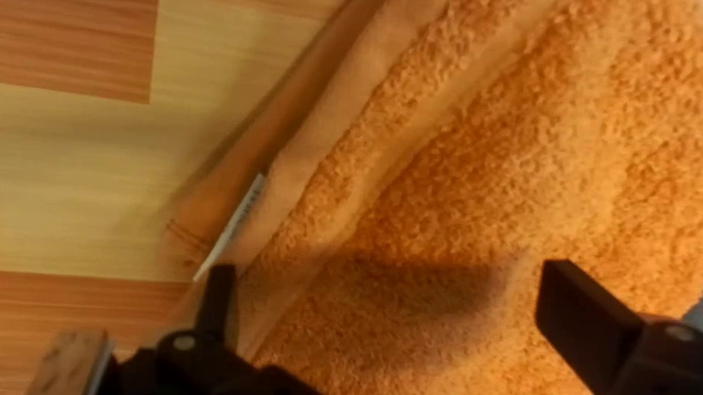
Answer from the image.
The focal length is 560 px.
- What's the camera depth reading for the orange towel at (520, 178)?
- Somewhere near 6.7 in.
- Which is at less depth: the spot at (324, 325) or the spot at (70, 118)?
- The spot at (70, 118) is nearer the lens.
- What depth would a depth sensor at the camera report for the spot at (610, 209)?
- The depth is 7.5 in.
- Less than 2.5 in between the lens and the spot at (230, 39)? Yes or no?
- no
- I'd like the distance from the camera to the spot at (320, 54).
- 6.3 in.
